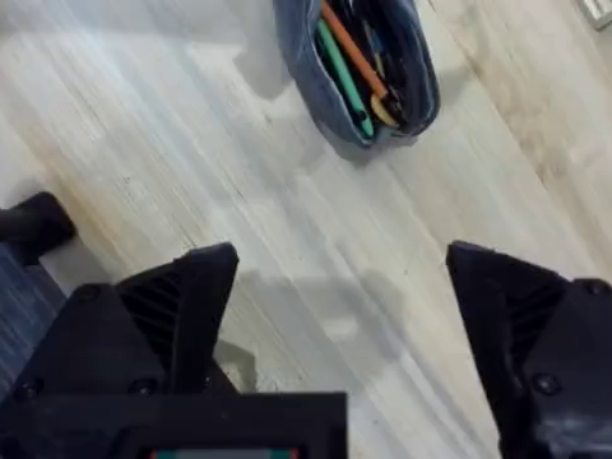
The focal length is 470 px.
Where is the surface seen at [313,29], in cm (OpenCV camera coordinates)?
(0.6, -17.1, 39.6)

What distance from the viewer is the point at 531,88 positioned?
48.5 cm

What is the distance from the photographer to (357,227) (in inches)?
18.14

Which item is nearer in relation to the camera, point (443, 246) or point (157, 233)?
point (157, 233)

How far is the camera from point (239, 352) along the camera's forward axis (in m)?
0.45

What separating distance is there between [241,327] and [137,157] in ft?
0.60

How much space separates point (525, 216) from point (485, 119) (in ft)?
0.37

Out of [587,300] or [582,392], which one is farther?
[587,300]

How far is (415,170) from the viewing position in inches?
18.45

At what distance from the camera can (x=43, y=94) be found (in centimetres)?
42.5

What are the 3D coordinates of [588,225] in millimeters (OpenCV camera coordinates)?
(312, -5, 493)

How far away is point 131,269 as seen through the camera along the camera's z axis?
1.426 feet

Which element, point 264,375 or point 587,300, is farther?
point 264,375

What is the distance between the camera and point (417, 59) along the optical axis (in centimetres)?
38.8

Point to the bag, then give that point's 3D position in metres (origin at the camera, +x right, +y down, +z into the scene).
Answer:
(360, 64), at (0.049, -0.149, 0.417)

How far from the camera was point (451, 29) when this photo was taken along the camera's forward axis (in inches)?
18.65

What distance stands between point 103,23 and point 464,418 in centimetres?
51.8

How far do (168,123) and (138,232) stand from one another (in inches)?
4.11
